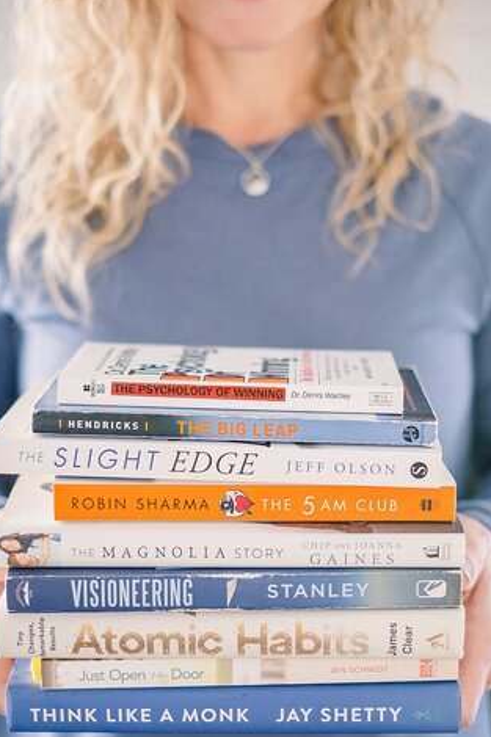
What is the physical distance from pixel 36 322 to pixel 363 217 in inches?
13.3

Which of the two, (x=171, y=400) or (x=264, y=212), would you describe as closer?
(x=171, y=400)

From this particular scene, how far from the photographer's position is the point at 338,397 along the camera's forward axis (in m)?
0.75

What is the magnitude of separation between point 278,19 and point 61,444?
476 mm

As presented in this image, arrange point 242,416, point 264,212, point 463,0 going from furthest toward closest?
1. point 463,0
2. point 264,212
3. point 242,416

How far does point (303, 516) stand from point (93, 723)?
211 mm

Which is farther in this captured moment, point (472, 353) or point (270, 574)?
point (472, 353)

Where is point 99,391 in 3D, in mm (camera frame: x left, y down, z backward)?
(101, 16, -752)

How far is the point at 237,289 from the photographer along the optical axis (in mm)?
1047

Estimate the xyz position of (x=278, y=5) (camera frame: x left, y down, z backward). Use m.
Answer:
(-0.03, -0.33, -0.99)

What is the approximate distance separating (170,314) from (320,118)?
0.83 feet

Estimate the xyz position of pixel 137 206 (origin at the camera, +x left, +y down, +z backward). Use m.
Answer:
(0.11, -0.16, -1.07)

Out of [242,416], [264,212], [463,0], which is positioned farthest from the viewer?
[463,0]

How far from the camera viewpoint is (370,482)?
745 mm

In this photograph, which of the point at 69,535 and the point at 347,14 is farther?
the point at 347,14

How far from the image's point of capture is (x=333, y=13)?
3.68 feet

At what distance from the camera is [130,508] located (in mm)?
750

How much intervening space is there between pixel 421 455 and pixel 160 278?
0.40m

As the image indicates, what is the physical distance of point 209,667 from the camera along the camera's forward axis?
768 millimetres

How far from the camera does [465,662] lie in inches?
32.8

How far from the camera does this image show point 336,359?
86 centimetres

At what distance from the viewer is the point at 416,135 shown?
1.09 metres

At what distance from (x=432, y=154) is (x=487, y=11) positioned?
70 cm
